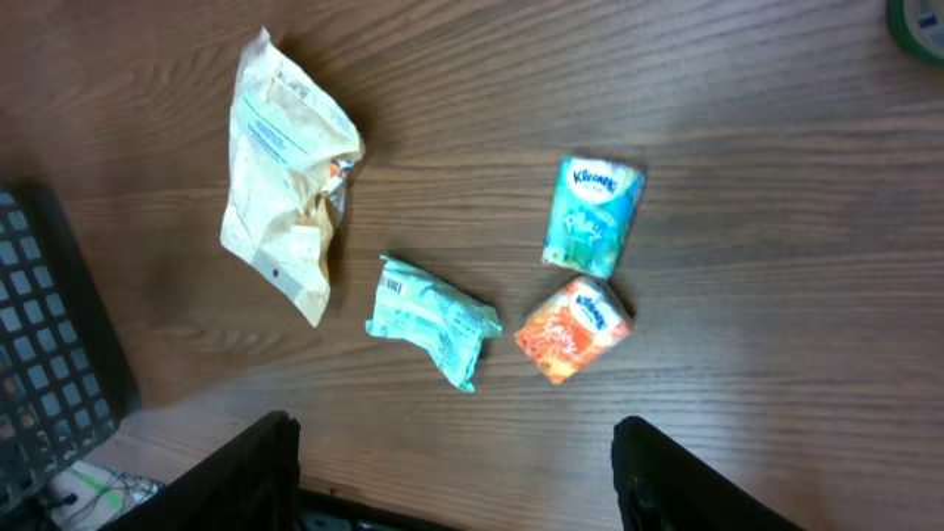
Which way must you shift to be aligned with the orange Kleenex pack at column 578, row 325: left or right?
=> right
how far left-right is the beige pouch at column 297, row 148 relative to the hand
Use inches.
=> For the beige pouch at column 297, row 148: 5.0 in left.
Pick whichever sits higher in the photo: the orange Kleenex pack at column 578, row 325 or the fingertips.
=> In the photo, the orange Kleenex pack at column 578, row 325 appears higher than the fingertips.
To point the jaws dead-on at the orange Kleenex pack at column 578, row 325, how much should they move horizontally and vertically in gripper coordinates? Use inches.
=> Go 3.0 in right and 4.3 in down.
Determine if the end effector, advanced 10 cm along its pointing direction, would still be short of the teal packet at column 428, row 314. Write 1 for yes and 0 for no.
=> 1
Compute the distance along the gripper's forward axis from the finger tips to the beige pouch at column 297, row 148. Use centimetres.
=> 28.0 cm ahead.
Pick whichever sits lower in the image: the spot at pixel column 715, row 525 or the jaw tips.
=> In the image, the spot at pixel column 715, row 525 appears lower than the jaw tips.
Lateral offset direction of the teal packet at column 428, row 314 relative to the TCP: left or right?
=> I'd say left.
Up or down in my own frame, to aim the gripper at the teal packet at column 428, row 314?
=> Go down.
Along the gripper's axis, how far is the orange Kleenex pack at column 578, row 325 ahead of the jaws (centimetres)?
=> Close to 21.8 cm.
